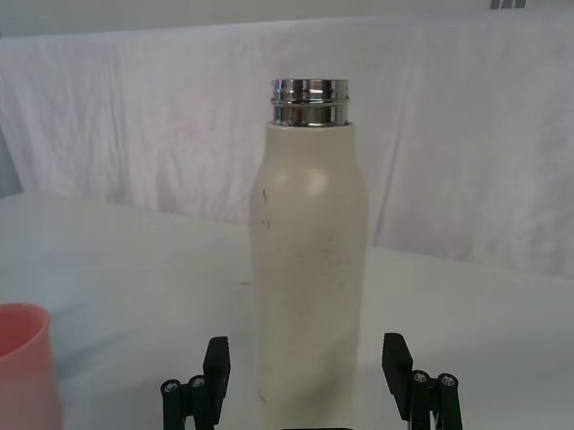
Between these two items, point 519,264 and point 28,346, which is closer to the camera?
point 28,346

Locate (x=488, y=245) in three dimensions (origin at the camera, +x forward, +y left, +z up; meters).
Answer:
(0.537, -0.284, -0.044)

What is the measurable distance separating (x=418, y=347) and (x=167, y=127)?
1.840 ft

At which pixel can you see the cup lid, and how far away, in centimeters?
(8, 374), 20.8 centimeters

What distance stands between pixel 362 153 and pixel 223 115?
241mm

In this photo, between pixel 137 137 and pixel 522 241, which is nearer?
pixel 522 241

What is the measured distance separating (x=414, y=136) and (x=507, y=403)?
0.355m

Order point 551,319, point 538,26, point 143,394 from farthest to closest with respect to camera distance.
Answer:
point 538,26, point 551,319, point 143,394

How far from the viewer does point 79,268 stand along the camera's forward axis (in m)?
0.485

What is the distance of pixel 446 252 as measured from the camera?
1.847ft

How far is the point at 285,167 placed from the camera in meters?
0.189

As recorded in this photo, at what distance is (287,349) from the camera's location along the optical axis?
0.683 ft

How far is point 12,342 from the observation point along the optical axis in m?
0.250

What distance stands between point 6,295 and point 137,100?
417mm

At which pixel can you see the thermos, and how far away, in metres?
(311,266), 0.192 metres

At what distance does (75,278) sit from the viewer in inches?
18.08

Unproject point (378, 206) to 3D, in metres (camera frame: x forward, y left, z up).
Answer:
(0.581, -0.138, 0.012)

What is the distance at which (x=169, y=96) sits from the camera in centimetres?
67.8

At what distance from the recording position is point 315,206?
186 mm
